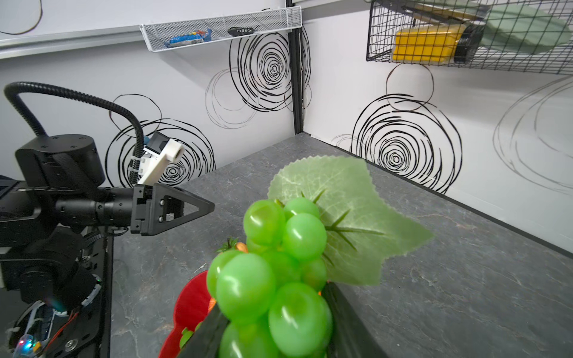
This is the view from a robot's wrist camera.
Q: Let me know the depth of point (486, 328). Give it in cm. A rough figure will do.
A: ~29 cm
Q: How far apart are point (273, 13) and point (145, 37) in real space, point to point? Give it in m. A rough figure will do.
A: ~0.36 m
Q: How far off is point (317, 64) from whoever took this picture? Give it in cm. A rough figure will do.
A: ~75 cm
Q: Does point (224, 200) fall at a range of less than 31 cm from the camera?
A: No
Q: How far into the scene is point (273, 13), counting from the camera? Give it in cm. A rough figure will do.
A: ~61 cm
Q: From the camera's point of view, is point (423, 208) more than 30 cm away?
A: Yes
